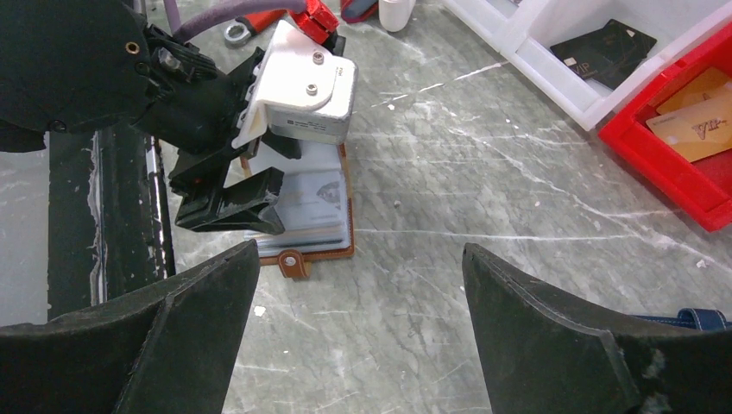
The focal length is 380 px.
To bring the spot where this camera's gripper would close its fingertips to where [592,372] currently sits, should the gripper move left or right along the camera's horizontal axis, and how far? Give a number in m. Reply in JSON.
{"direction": "right", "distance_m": 0.042}

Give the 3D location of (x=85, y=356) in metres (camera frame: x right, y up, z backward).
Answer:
(-0.047, -0.025, -0.061)

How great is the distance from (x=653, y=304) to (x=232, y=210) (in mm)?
340

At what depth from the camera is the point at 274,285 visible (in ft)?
1.130

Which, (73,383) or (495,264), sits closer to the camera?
(73,383)

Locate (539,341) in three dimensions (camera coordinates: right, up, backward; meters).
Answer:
(0.036, -0.030, -0.081)

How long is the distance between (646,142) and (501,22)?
6.94 inches

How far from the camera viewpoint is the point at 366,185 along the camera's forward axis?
37.3 cm

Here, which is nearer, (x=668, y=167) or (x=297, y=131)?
(x=297, y=131)

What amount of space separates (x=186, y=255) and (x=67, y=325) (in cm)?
32.1

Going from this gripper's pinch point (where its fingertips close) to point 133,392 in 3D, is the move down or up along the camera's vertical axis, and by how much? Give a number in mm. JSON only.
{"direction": "down", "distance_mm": 18}

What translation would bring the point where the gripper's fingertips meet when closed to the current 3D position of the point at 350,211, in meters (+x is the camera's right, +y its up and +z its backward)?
(-0.016, 0.012, -0.208)

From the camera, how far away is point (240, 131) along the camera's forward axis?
8.14 inches

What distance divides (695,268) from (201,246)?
44.6 cm

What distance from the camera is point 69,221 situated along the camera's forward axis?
38.4 centimetres

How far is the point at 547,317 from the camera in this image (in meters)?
0.077

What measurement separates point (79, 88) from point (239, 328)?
101 millimetres

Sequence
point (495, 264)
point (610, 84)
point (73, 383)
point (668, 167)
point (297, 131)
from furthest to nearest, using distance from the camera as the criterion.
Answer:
1. point (610, 84)
2. point (668, 167)
3. point (297, 131)
4. point (495, 264)
5. point (73, 383)

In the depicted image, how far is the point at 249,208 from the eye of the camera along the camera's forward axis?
0.237 meters

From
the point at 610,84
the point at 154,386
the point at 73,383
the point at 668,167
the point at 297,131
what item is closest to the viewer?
the point at 73,383

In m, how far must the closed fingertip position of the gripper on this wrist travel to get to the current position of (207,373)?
0.067

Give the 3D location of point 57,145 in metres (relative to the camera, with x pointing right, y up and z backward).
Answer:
(-0.358, 0.068, -0.421)

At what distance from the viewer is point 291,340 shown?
32.6 cm

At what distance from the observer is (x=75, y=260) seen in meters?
0.367

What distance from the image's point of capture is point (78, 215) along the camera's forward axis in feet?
1.265

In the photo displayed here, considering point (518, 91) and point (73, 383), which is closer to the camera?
point (73, 383)

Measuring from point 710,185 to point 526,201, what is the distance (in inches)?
5.37
